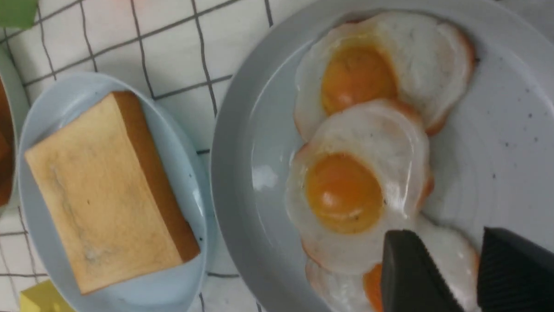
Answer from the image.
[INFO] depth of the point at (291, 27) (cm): 20.9
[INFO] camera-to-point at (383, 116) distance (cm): 18.8
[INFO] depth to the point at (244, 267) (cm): 24.2
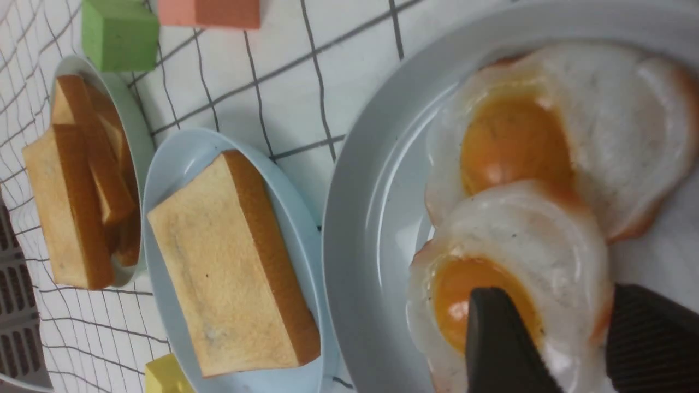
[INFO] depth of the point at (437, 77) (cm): 17.3
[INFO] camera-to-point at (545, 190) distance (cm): 14.7
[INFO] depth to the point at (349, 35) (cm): 21.2
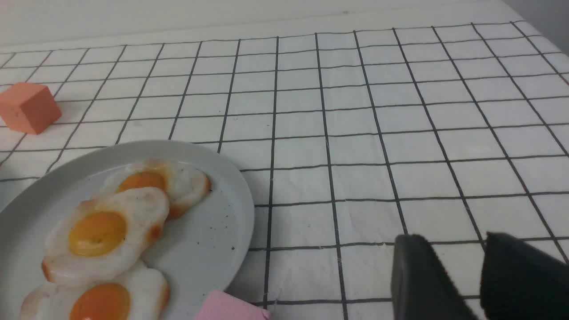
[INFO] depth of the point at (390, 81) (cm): 42.6
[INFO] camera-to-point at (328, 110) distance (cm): 39.5
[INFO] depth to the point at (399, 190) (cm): 31.0
